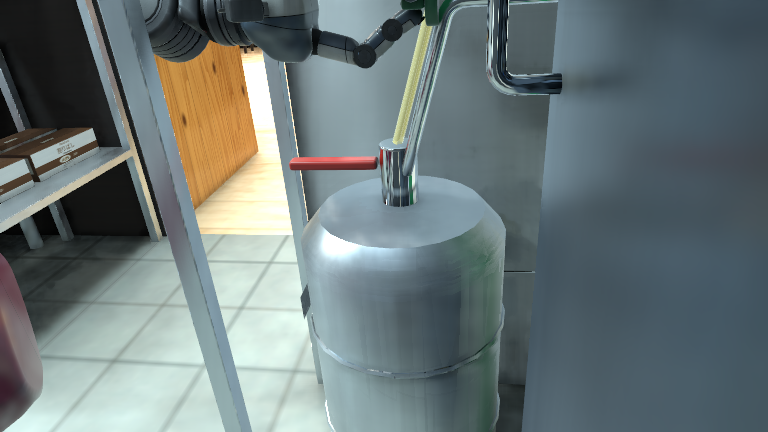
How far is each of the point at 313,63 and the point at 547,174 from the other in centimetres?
46.4

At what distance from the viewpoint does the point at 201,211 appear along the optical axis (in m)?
1.708

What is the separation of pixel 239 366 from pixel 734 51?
3.405ft

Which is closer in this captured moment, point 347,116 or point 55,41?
point 347,116

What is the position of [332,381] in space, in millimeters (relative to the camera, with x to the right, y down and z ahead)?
(-65, 208, 623)

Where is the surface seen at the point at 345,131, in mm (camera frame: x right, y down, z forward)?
(-58, -127, 746)

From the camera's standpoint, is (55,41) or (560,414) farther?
(55,41)

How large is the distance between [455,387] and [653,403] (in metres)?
0.451

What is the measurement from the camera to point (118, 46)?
387 mm

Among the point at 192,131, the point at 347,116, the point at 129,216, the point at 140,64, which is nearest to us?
the point at 140,64

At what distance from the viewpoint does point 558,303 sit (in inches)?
11.73

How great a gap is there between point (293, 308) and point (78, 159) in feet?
2.329

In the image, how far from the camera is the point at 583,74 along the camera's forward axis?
240 mm

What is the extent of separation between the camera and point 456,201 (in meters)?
0.591

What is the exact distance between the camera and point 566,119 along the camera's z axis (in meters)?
0.278

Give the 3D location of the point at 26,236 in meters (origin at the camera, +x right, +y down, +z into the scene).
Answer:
(-1.095, 0.063, 1.519)

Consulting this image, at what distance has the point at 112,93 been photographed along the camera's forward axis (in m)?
1.322

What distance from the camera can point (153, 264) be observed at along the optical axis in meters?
1.405

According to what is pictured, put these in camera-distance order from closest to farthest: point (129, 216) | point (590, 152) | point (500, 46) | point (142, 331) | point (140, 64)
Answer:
1. point (590, 152)
2. point (500, 46)
3. point (140, 64)
4. point (142, 331)
5. point (129, 216)

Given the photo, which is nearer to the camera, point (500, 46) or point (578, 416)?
point (578, 416)

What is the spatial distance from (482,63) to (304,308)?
0.404m

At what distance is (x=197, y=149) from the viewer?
5.690 feet

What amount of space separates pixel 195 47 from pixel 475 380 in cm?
47.9
